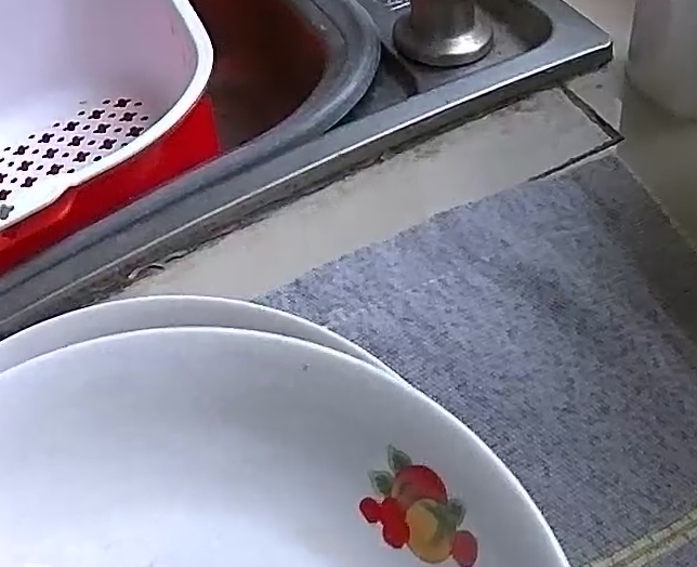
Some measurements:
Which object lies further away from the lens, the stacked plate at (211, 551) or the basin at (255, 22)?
The basin is deeper.

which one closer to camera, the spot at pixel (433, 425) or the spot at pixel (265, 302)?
Going with the spot at pixel (433, 425).

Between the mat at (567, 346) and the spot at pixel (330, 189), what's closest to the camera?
That would be the mat at (567, 346).

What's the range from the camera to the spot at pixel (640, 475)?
Roughly 20.0cm.

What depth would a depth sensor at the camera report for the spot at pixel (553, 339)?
Its depth is about 22.8cm.

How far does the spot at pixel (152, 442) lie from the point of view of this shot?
About 16.7cm from the camera.

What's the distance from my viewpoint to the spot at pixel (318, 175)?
Roughly 28.1cm.

